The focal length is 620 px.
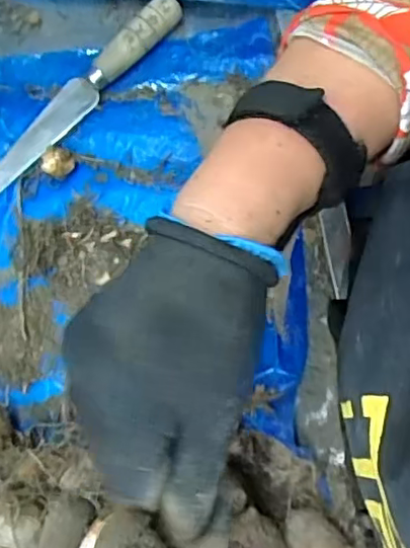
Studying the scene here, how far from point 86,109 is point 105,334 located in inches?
11.86

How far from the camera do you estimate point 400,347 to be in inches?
8.75

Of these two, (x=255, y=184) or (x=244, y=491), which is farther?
(x=244, y=491)

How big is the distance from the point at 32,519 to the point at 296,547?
0.517ft

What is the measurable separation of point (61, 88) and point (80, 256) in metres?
0.14

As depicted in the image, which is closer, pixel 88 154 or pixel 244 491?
pixel 244 491

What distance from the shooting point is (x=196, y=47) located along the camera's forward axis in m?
0.50

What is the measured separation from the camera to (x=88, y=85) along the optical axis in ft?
1.62

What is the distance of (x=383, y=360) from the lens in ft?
0.76

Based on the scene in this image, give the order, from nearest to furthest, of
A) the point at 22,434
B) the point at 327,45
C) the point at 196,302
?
1. the point at 196,302
2. the point at 327,45
3. the point at 22,434

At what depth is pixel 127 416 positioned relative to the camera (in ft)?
0.75

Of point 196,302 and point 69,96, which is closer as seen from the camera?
point 196,302

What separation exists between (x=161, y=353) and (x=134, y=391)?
0.054 ft

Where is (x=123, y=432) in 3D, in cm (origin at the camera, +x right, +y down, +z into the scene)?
(-2.9, 5.6, 22.8)

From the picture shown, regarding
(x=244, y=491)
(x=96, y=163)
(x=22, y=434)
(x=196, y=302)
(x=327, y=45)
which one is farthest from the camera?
(x=96, y=163)

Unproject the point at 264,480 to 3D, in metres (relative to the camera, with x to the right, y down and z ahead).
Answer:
(0.040, 0.136, 0.420)

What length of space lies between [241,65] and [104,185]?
5.79 inches

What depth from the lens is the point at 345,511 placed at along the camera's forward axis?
1.387ft

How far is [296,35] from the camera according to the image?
0.29m

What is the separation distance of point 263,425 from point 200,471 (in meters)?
0.17

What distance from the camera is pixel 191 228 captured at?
0.25 meters

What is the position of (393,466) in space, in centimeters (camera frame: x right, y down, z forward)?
(6.3, 6.4, 20.9)

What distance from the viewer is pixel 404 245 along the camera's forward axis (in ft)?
0.75
